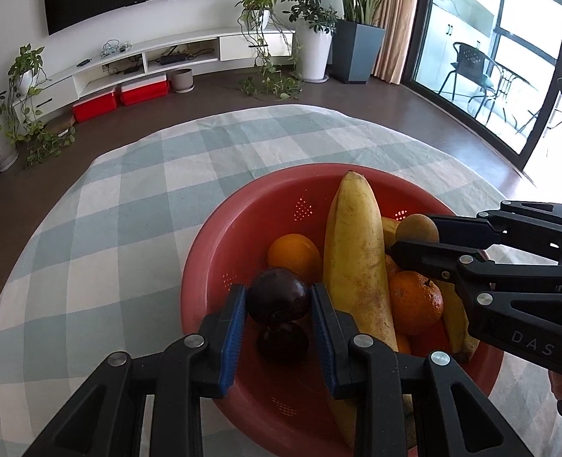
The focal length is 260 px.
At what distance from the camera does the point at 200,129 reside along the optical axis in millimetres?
319

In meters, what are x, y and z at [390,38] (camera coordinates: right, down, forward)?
(1.005, -1.713, 1.722)

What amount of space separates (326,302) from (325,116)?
12.98 inches

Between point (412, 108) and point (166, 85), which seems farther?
point (412, 108)

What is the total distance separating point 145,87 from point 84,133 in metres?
0.52

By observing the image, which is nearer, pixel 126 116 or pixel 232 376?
pixel 232 376

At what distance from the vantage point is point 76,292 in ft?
0.52

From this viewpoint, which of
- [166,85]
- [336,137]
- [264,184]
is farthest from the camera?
[166,85]

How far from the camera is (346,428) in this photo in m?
0.08

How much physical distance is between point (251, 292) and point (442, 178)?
0.30m

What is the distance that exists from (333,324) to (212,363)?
46 millimetres

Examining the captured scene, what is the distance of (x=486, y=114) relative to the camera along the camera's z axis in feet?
5.59

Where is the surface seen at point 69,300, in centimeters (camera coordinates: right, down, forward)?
(-17.0, 5.8, 15.1)

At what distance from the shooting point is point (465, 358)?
0.333 ft

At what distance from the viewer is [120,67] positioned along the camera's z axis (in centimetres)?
133.2

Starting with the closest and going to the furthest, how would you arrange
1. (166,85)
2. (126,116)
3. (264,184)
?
(264,184) < (126,116) < (166,85)

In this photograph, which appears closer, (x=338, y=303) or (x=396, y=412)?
(x=396, y=412)

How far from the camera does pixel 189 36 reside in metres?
1.30

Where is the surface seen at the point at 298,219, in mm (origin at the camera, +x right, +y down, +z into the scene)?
(12, -7, 187)

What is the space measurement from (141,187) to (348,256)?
22.0cm

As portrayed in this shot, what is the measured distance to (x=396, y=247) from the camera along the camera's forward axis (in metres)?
0.14

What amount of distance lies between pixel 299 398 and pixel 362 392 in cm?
6.4

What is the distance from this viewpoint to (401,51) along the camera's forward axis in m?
1.78
